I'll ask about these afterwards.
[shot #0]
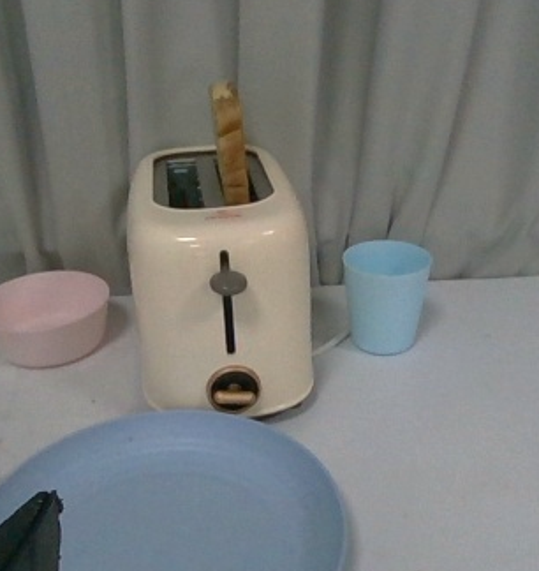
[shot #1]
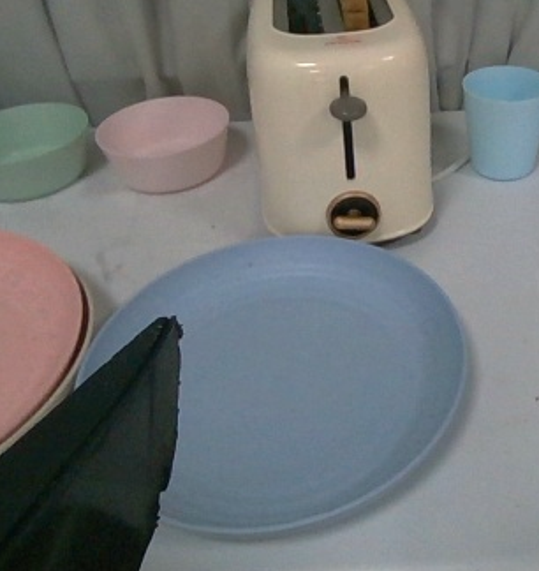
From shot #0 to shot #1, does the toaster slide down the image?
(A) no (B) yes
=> (A) no
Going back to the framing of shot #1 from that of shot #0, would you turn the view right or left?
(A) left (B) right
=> (A) left
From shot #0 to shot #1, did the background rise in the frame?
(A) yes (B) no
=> (A) yes
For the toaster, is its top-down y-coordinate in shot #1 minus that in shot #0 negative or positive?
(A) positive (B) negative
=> (B) negative
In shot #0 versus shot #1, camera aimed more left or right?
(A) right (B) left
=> (A) right
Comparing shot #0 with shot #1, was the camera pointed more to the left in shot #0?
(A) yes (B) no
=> (B) no
